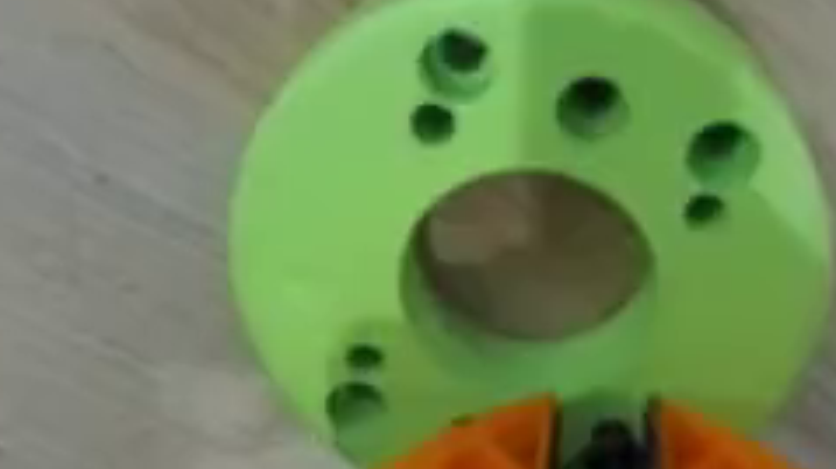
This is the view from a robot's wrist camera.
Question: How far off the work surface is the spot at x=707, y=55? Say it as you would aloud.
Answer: Thirty-two millimetres

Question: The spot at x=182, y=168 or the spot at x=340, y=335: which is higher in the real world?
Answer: The spot at x=340, y=335

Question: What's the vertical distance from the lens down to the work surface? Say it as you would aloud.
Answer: One hundred eighty-eight millimetres

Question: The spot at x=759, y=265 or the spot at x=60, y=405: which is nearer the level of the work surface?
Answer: The spot at x=60, y=405

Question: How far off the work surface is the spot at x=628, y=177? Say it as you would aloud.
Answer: Thirty-four millimetres

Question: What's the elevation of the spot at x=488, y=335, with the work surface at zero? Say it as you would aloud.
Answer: Seventeen millimetres

